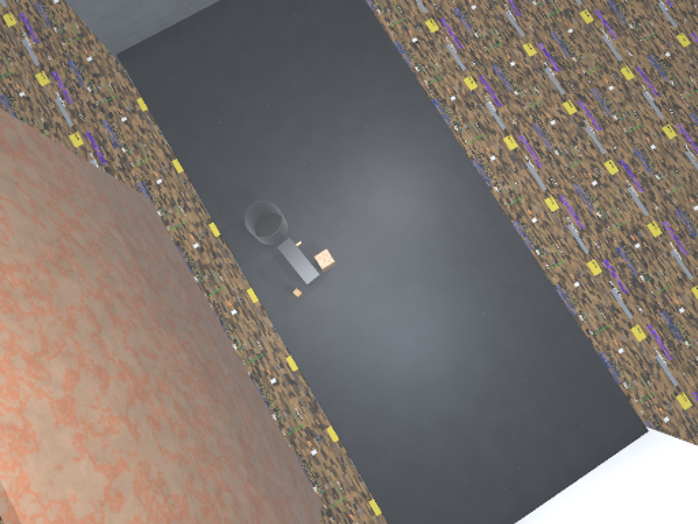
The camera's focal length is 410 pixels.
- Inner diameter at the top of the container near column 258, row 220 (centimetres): 9.0
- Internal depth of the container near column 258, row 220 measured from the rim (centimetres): 11.0
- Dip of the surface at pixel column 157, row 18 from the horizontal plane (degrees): 90
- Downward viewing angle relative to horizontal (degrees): 83
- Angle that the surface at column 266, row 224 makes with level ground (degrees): 1
